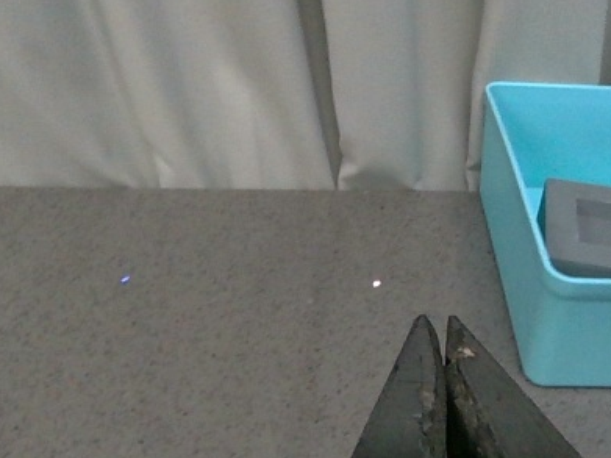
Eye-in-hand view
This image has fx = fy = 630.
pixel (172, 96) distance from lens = 542 millimeters
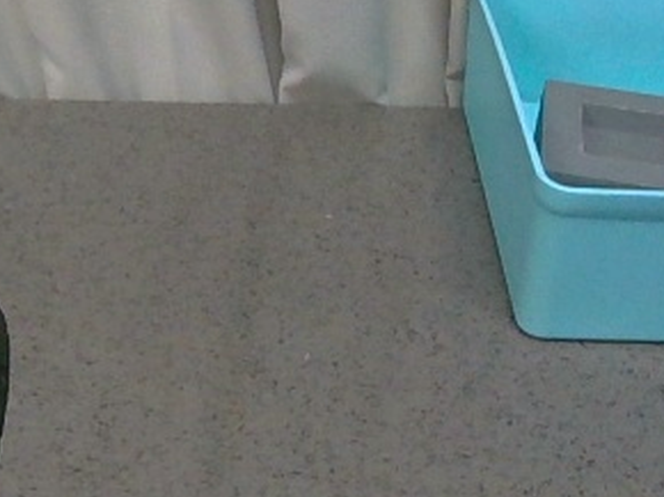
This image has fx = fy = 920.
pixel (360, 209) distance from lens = 554 millimeters
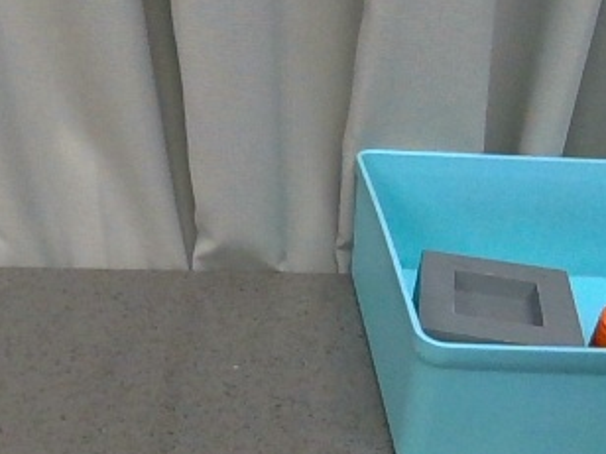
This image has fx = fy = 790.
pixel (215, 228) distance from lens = 611 millimeters
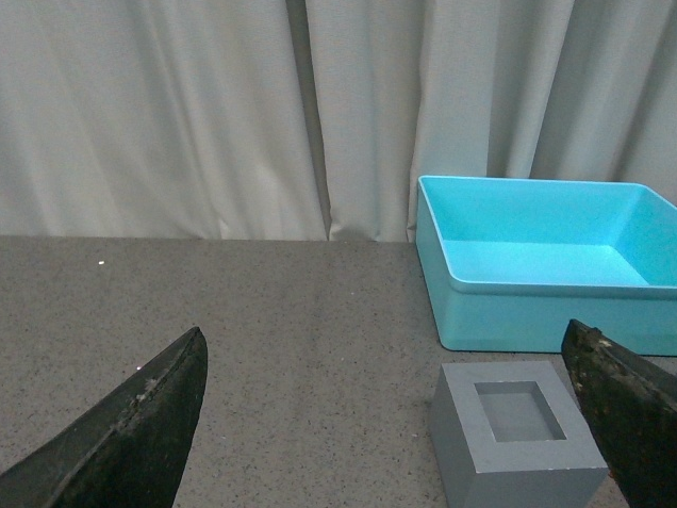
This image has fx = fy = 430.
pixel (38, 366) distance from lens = 431 millimeters
